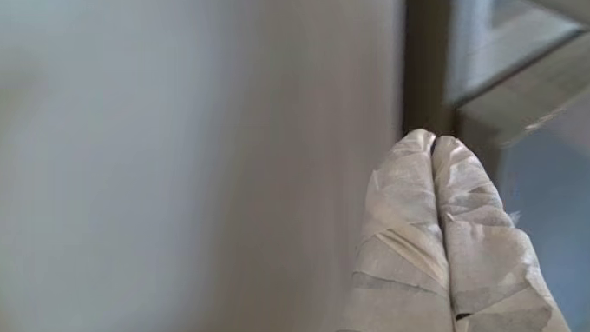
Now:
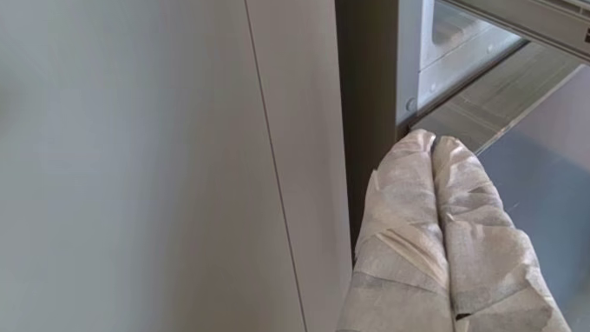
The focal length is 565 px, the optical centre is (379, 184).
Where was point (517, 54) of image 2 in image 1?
[570, 44]
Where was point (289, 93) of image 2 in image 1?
[351, 65]
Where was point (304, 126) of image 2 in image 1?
[362, 98]
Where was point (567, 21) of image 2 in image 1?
out of view
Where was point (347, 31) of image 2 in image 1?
[406, 12]
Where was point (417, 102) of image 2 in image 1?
[467, 86]
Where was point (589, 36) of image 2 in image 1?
out of view
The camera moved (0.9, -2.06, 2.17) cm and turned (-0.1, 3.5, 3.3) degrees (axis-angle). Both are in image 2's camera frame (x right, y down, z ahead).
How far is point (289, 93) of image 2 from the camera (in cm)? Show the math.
In image 1: (351, 65)
Lens distortion: small
Corrected for the turn = (351, 65) rotated by (0.1, -3.5, -3.3) degrees = (309, 66)
Shift in y = 66 − 93 = -27 px
Pixels from centre = 66 − 184 = -118 px
Depth = (focal length × move down − pixels from centre × move ahead) ÷ shift = (565 × (-2.06) − (-118) × 2.17) ÷ (-27) = (-1163.9 − (-256.06)) ÷ (-27) = -907.84 ÷ (-27) = 33.6 cm
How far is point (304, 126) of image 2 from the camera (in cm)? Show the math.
In image 1: (362, 98)
Lens distortion: small
Corrected for the turn = (362, 98) rotated by (0.1, -3.5, -3.3) degrees = (322, 99)
Shift in y = 99 − 126 = -27 px
Pixels from centre = 99 − 184 = -85 px
Depth = (focal length × move down − pixels from centre × move ahead) ÷ shift = (565 × (-2.06) − (-85) × 2.17) ÷ (-27) = (-1163.9 − (-184.45)) ÷ (-27) = -979.45 ÷ (-27) = 36.3 cm
